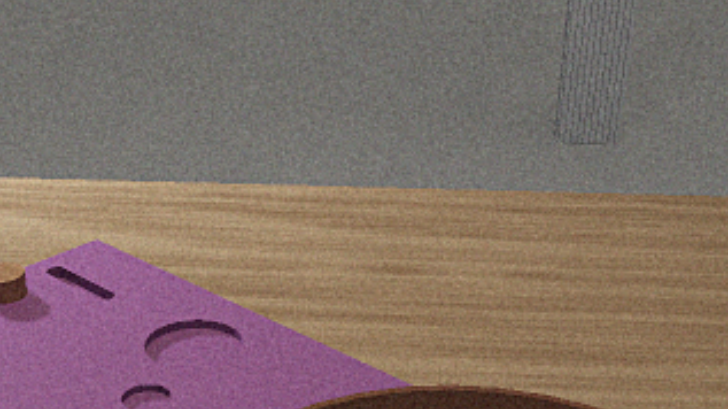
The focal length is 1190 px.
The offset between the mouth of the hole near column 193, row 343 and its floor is 0.004 metres.
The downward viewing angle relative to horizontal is 23 deg.
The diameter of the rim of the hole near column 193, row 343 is 0.042 metres.
